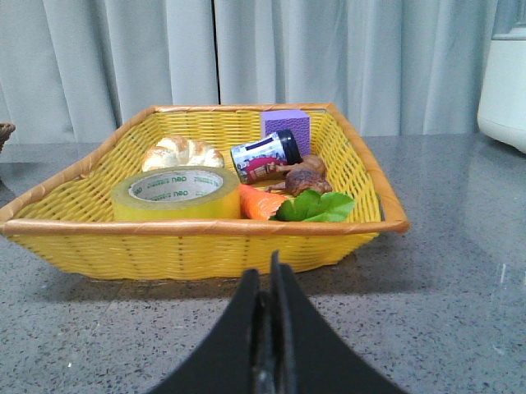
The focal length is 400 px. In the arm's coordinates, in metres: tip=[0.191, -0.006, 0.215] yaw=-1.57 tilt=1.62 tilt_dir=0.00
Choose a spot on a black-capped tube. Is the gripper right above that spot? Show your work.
Black-capped tube: pixel (265, 160)
Where the gripper would land: below the picture
Offset right in the picture ≈ -0.004 m
Offset up in the picture ≈ 0.360 m
Picture right, in the arm's axes = (cos(yaw), sin(yaw)) = (cos(-1.57), sin(-1.57)) = (0.001, -1.000)
Picture up, in the arm's axes = (-sin(yaw), cos(yaw)) = (1.000, 0.001)
Move = offset right · picture right + offset up · picture up = -0.004 · (0.001, -1.000) + 0.360 · (1.000, 0.001) = (0.360, 0.004) m
Target = tip + move = (0.191, -0.006) + (0.360, 0.004) = (0.551, -0.002) m
Distance to move = √(0.360² + 0.004²) = 0.360 m
Lined up (within 0.02 m)? 0.360 ≥ 0.02, so no
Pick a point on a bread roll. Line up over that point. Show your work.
Bread roll: pixel (181, 153)
Where the gripper would land: below the picture
Offset right in the picture ≈ -0.106 m
Offset up in the picture ≈ 0.382 m
Picture right, in the arm's axes = (cos(yaw), sin(yaw)) = (cos(-1.57), sin(-1.57)) = (0.001, -1.000)
Picture up, in the arm's axes = (-sin(yaw), cos(yaw)) = (1.000, 0.001)
Move = offset right · picture right + offset up · picture up = -0.106 · (0.001, -1.000) + 0.382 · (1.000, 0.001) = (0.382, 0.106) m
Target = tip + move = (0.191, -0.006) + (0.382, 0.106) = (0.573, 0.100) m
Distance to move = √(0.382² + 0.106²) = 0.396 m
Lined up before moving (within 0.02 m)? 0.396 ≥ 0.02, so no
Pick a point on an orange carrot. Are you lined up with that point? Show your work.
Orange carrot: pixel (262, 203)
Where the gripper would land: below the picture
Offset right in the picture ≈ -0.006 m
Offset up in the picture ≈ 0.230 m
Picture right, in the arm's axes = (cos(yaw), sin(yaw)) = (cos(-1.57), sin(-1.57)) = (0.001, -1.000)
Picture up, in the arm's axes = (-sin(yaw), cos(yaw)) = (1.000, 0.001)
Move = offset right · picture right + offset up · picture up = -0.006 · (0.001, -1.000) + 0.230 · (1.000, 0.001) = (0.230, 0.006) m
Target = tip + move = (0.191, -0.006) + (0.230, 0.006) = (0.421, 0.000) m
Distance to move = √(0.230² + 0.006²) = 0.230 m
Lined up (within 0.02 m)? 0.230 ≥ 0.02, so no
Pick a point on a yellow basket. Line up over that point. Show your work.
Yellow basket: pixel (206, 246)
Where the gripper would land: below the picture
Offset right in the picture ≈ -0.046 m
Offset up in the picture ≈ 0.158 m
Picture right, in the arm's axes = (cos(yaw), sin(yaw)) = (cos(-1.57), sin(-1.57)) = (0.001, -1.000)
Picture up, in the arm's axes = (-sin(yaw), cos(yaw)) = (1.000, 0.001)
Move = offset right · picture right + offset up · picture up = -0.046 · (0.001, -1.000) + 0.158 · (1.000, 0.001) = (0.158, 0.046) m
Target = tip + move = (0.191, -0.006) + (0.158, 0.046) = (0.349, 0.040) m
Distance to move = √(0.158² + 0.046²) = 0.165 m
Lined up before moving (within 0.02 m)? 0.165 ≥ 0.02, so no
